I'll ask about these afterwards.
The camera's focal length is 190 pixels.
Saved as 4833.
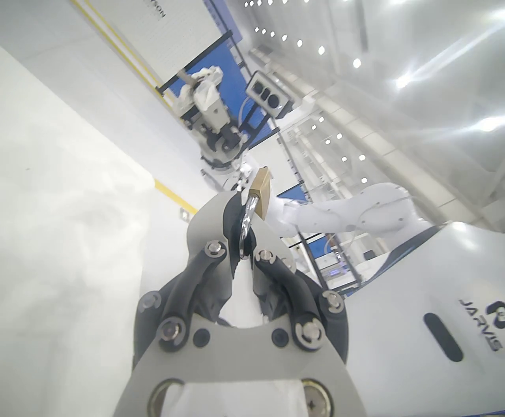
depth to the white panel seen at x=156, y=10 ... 188 cm
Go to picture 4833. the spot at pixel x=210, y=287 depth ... 8 cm
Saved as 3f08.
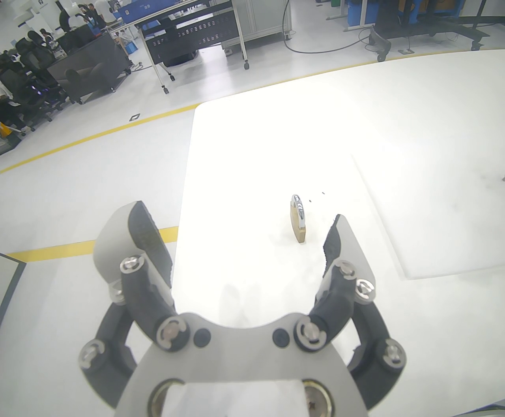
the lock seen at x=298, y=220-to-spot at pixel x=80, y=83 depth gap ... 269 cm
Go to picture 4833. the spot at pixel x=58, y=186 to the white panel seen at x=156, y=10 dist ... 274 cm
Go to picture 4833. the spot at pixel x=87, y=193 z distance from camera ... 33 cm
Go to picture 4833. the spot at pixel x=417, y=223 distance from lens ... 37 cm
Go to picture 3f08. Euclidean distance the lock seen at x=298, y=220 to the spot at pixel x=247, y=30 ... 319 cm
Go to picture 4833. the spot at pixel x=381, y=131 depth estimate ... 487 cm
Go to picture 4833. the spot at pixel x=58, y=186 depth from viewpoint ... 29 cm
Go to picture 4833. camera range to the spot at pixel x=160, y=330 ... 6 cm
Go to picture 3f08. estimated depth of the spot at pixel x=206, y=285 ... 24 cm
